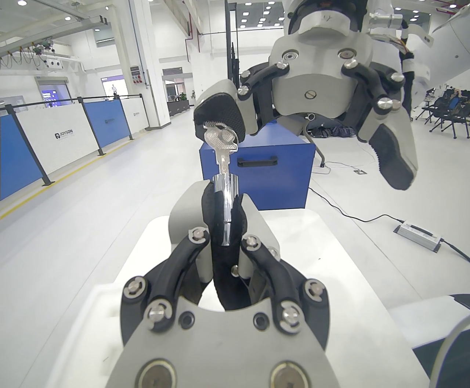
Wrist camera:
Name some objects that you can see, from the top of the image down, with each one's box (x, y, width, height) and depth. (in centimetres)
white barrier panel: [121, 98, 28, 35]; 498.1 cm
blue barrier panel: [84, 100, 46, 47]; 397.3 cm
white barrier panel: [17, 103, 81, 71]; 278.4 cm
blue drawer box: [200, 123, 115, 87]; 63.2 cm

